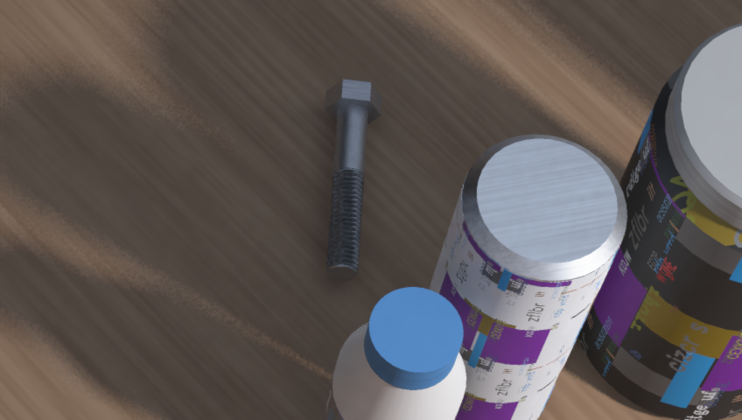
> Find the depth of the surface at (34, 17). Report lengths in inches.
35.4 inches
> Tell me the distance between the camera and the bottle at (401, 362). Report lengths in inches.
28.5 inches
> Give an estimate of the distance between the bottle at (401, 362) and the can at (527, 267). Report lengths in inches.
1.9 inches
